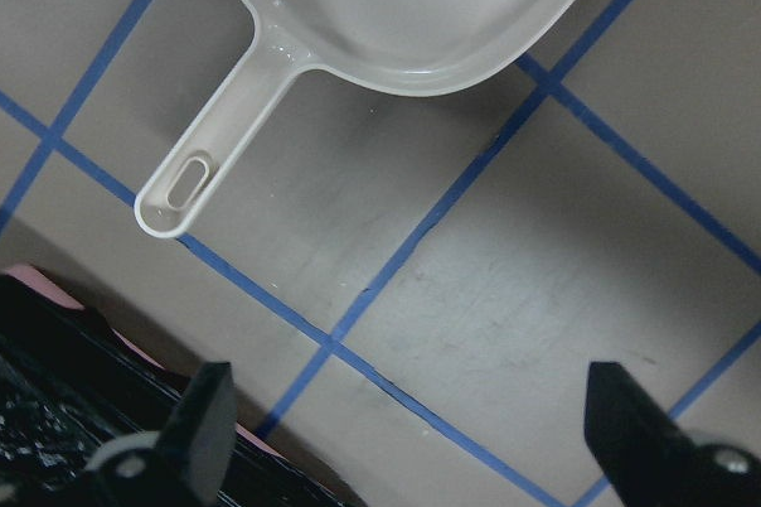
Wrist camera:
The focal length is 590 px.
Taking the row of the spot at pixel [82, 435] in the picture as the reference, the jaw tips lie above it.
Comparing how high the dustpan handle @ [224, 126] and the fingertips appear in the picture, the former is higher.
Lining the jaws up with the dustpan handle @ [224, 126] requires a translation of 3.7 inches to the left and 2.3 inches up.
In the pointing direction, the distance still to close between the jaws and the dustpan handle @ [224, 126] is 6.8 inches.
